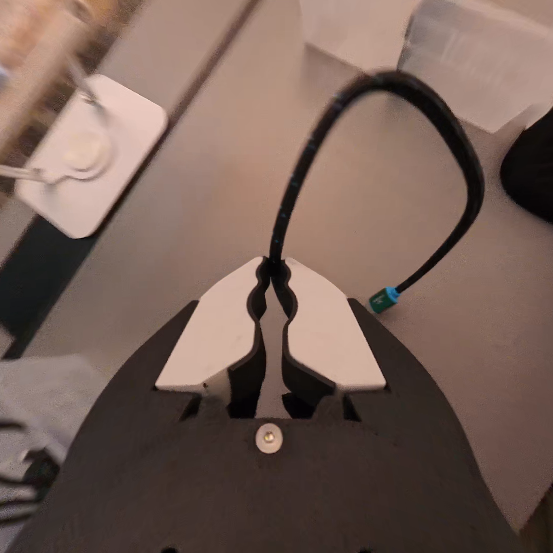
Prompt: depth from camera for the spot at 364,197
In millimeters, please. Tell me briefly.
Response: In camera coordinates, the spot at 364,197 has a depth of 280 mm.

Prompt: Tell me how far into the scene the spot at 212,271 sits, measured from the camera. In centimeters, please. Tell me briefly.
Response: The spot at 212,271 sits 29.8 cm from the camera.

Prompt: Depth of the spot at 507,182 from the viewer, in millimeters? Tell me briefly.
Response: From the lens, the spot at 507,182 is about 250 mm away.

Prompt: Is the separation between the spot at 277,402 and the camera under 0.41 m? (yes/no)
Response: Yes

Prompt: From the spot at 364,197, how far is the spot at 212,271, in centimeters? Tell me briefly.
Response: Going straight from the spot at 364,197 to the spot at 212,271 covers 20.9 cm.

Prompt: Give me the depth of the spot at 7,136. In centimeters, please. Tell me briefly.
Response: From the lens, the spot at 7,136 is about 20.6 cm away.

